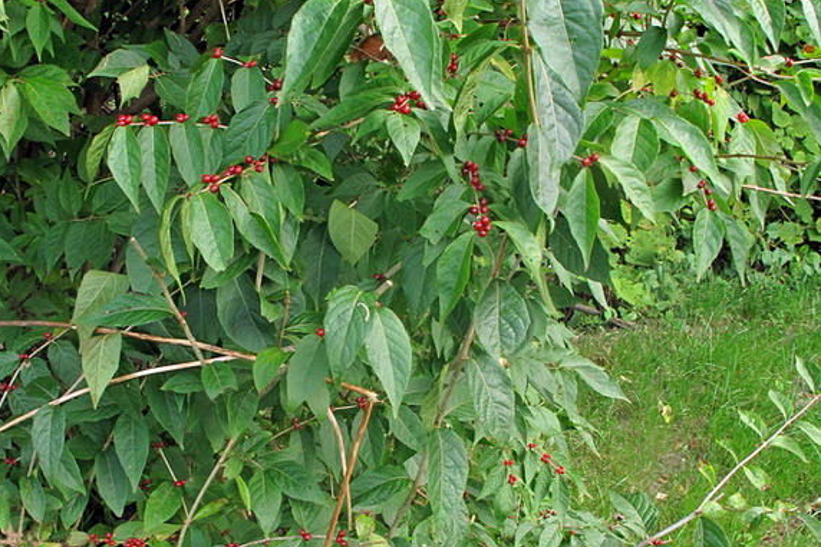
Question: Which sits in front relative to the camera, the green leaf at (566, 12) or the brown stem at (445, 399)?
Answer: the green leaf

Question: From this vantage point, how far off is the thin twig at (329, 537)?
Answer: around 912 mm

